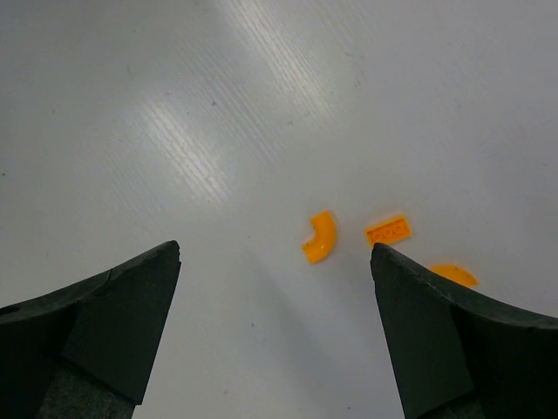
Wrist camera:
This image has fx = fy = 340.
Q: Which side of the image has the orange block at (392,230) in it, right or left?
A: right
Q: Moving the orange block at (392,230) which way, left or right, would make it more off-centre in the picture?
A: right
